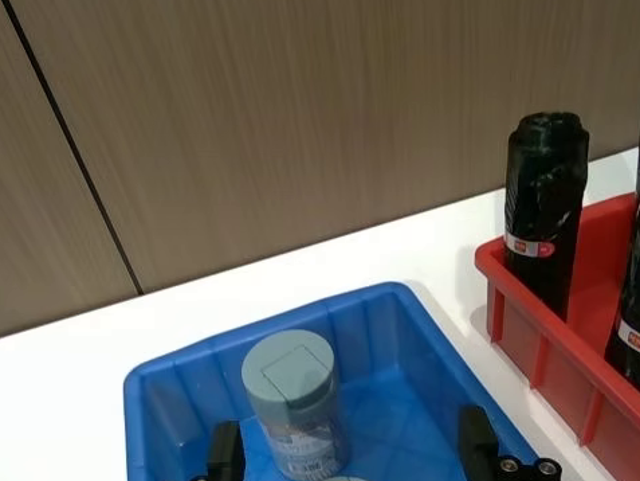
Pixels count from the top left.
[request] So how far away from us is the surface at (444, 167) in this picture?
A. 964mm
B. 1816mm
C. 512mm
[reply] C
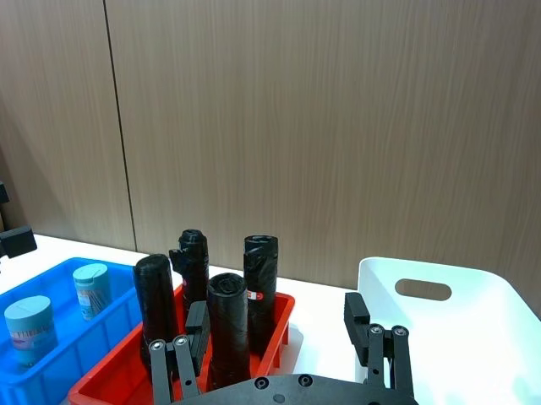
[request] So how far away from us is the surface at (89, 83) in this picture?
A. 1458mm
B. 673mm
[reply] B
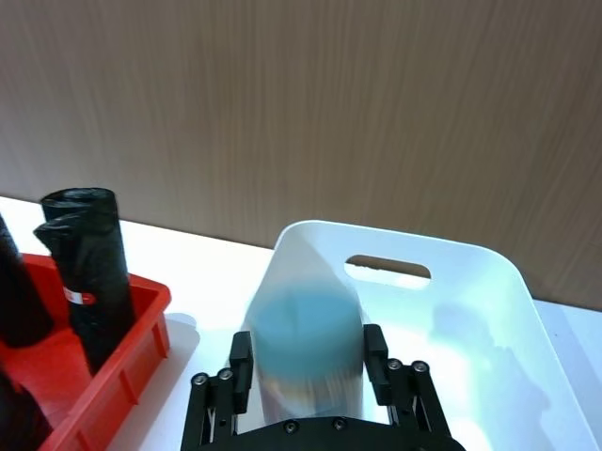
[request] So how far away from us is the surface at (96, 324) in this picture?
A. 285mm
B. 524mm
C. 155mm
[reply] A
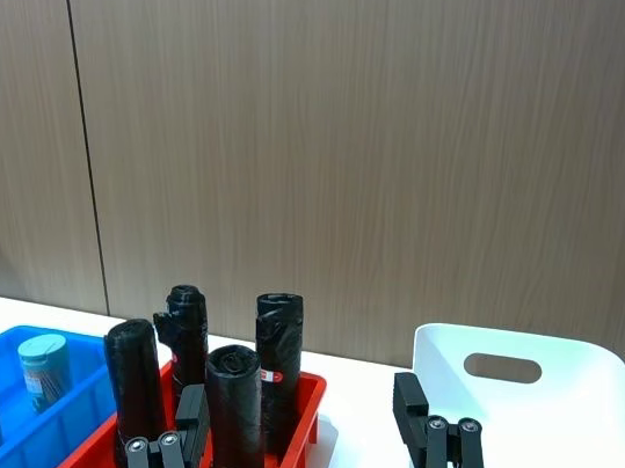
[request] So how far away from us is the surface at (600, 158) in this picture?
A. 353mm
B. 246mm
C. 722mm
D. 505mm
[reply] D
